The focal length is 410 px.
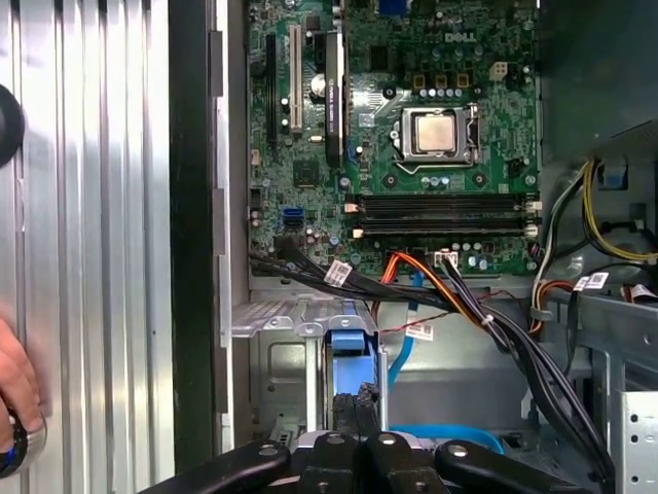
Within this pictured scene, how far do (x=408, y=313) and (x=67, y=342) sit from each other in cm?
30.6

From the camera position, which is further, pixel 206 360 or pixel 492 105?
pixel 492 105

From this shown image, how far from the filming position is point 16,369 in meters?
0.338

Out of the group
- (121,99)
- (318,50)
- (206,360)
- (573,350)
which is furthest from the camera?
(121,99)

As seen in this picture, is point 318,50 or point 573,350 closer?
point 573,350

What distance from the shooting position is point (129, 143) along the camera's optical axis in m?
0.365

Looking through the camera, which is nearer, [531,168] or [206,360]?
[206,360]

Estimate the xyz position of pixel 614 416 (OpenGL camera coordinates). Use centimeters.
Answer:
(14.5, -8.3, -20.4)

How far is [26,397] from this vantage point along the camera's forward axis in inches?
13.42

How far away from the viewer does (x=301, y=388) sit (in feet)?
1.183

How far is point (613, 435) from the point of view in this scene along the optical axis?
0.676 ft

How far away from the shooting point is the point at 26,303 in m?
0.367

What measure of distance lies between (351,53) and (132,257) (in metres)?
0.263

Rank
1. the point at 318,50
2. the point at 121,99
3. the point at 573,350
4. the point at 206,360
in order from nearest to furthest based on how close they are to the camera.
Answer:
the point at 206,360
the point at 573,350
the point at 318,50
the point at 121,99

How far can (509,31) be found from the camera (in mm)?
342

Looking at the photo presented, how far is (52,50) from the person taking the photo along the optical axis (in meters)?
0.365

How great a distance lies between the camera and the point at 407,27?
0.343m

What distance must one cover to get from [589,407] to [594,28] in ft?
0.954

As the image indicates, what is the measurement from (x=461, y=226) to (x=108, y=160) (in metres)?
0.316

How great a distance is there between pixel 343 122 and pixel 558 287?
0.209m

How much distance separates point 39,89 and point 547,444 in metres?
0.541

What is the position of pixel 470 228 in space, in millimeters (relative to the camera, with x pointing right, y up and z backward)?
(117, 19, -333)

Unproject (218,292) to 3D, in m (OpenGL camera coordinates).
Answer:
(-0.052, -0.019, -0.194)
